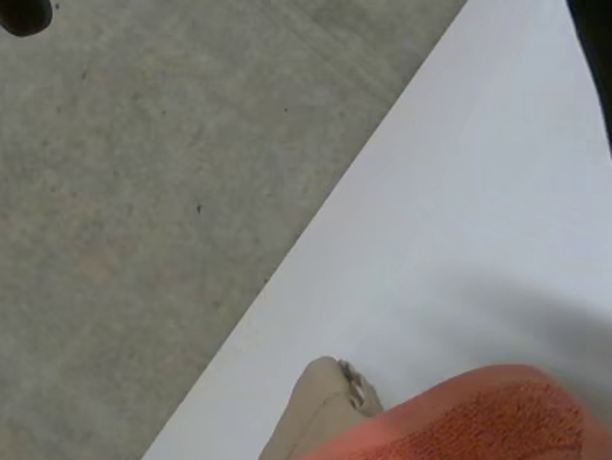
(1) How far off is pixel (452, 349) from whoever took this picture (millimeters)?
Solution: In this image, the depth of pixel (452, 349) is roughly 329 mm.
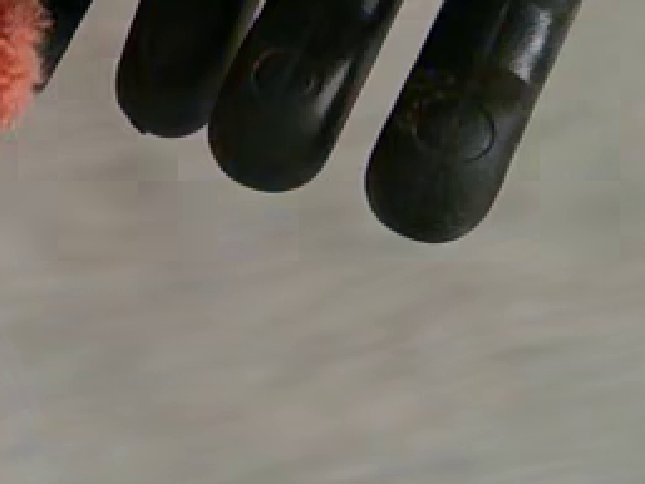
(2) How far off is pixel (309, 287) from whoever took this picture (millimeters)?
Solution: In this image, the depth of pixel (309, 287) is roughly 550 mm.
